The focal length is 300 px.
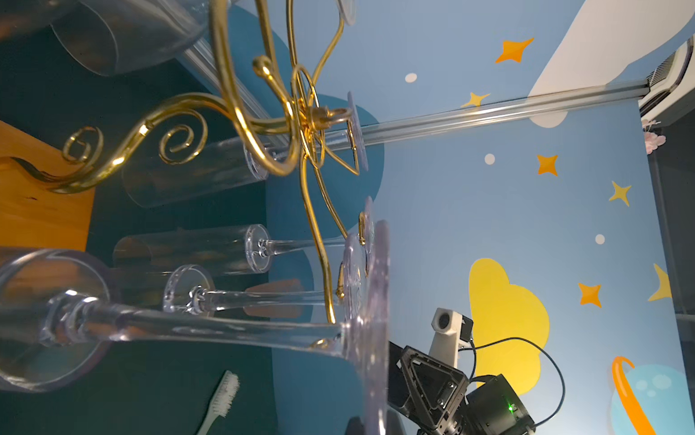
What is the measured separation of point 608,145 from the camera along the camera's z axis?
2.159 ft

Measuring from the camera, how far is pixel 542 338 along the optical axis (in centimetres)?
62.6

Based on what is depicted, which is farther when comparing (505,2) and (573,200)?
(573,200)

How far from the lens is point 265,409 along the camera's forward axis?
68.3cm

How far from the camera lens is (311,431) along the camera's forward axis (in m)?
0.705

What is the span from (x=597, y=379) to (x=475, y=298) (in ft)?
0.980

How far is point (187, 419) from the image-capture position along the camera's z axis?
459mm

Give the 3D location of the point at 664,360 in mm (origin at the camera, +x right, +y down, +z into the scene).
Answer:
(674, 281, 562)

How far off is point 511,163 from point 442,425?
59.7 cm

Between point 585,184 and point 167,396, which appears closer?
point 167,396

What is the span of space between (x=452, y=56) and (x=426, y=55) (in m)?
0.050

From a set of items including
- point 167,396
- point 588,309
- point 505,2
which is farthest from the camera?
point 588,309

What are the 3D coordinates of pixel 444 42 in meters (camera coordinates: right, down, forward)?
(0.171, -0.279, 0.541)

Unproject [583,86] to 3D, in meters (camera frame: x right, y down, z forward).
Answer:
(0.522, -0.266, 0.656)

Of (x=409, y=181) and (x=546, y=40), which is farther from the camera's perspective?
(x=409, y=181)

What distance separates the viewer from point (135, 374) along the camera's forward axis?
0.396 meters

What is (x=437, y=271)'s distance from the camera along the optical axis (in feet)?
2.320

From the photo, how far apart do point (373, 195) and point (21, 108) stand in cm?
58.9

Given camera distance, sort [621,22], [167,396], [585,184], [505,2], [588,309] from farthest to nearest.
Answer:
[585,184], [588,309], [621,22], [505,2], [167,396]

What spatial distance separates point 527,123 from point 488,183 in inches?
6.32

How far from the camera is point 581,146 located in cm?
67.1

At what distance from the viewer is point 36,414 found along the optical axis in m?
0.296

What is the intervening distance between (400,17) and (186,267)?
47.4 centimetres
